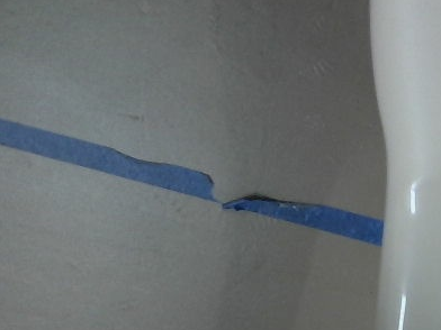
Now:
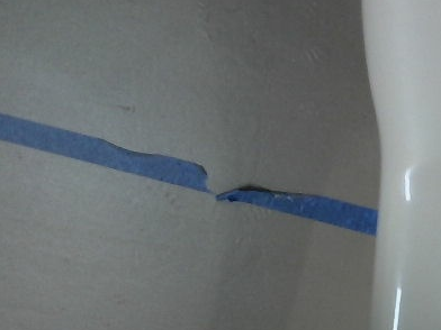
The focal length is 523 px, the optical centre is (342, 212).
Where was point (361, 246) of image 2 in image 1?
[365, 255]
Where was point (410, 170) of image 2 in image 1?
[416, 181]
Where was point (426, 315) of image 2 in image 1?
[431, 325]
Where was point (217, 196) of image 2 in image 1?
[223, 205]
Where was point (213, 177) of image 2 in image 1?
[219, 186]
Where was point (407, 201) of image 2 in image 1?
[413, 212]
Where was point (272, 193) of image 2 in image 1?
[278, 203]
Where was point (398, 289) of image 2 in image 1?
[403, 298]
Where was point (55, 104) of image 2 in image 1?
[65, 113]
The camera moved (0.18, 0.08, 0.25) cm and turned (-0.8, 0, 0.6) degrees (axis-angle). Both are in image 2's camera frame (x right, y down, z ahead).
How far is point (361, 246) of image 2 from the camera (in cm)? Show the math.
In image 1: (365, 255)
Lens distortion: small
Without the rotation = (365, 255) rotated by (0.8, 0, -0.6) degrees = (365, 247)
Shift in x = 365 - 361 = 4 px, too small to triangulate
Estimated depth ≈ 19.4 cm
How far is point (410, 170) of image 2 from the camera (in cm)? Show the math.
In image 1: (416, 181)
Lens distortion: small
Without the rotation = (416, 181) rotated by (0.8, 0, -0.6) degrees = (416, 173)
Shift in x = 416 - 410 = 6 px, too small to triangulate
Estimated depth ≈ 12.0 cm
